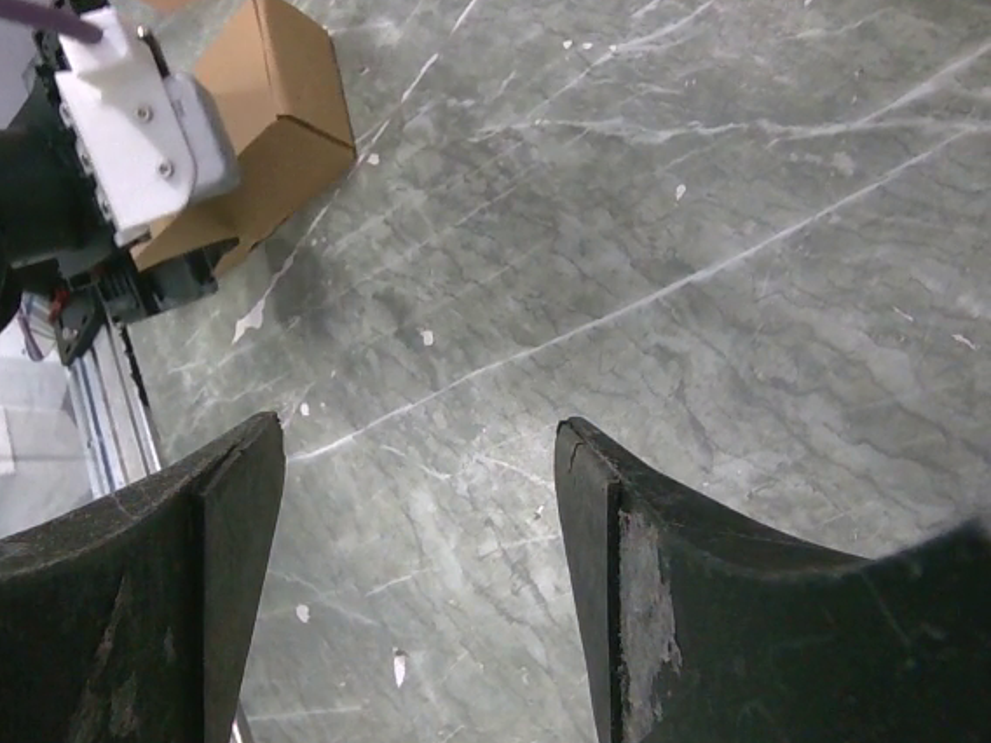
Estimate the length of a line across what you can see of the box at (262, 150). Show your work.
True span ≈ 16.7 cm
Opposite edges: (220, 274), (307, 18)
Span in pixels = √((307 - 220)² + (274 - 18)²) = 270 px
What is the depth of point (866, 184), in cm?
21.5
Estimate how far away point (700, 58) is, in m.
0.258
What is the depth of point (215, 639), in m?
0.098
